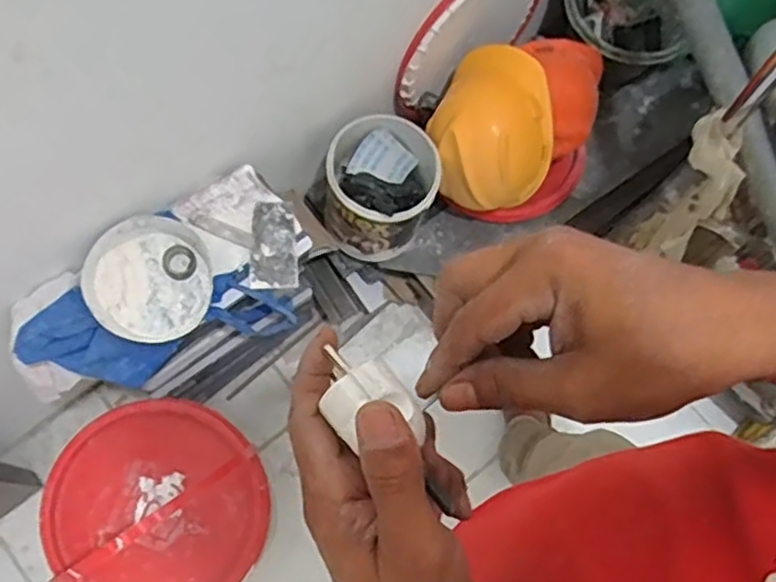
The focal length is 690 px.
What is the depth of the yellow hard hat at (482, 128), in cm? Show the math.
Endpoints: (489, 44), (489, 212)
Actual size ≈ 28.3 cm
Size in pixels = 212 − 44 = 168 px
Depth = focal length × actual size ÷ size in pixels = 690 × 28.3 ÷ 168 = 116.2 cm
